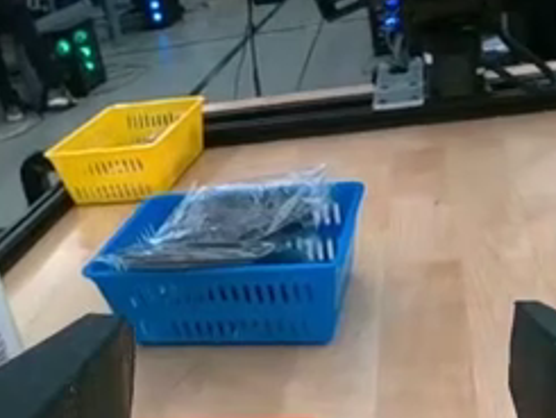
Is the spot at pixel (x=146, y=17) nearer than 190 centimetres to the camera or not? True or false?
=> False
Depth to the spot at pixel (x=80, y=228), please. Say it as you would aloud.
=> Sixty-four centimetres
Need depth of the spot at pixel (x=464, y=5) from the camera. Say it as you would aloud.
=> Sixty-eight centimetres
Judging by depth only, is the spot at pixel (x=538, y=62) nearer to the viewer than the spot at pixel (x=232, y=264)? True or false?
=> False
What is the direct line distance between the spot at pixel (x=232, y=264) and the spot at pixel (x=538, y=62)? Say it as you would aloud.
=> Forty-eight centimetres
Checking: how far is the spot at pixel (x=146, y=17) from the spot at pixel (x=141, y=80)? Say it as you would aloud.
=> One hundred seventeen centimetres
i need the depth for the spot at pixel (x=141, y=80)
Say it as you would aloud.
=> Three hundred fifty-three centimetres
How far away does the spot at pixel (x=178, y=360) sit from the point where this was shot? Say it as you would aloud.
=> Forty-three centimetres
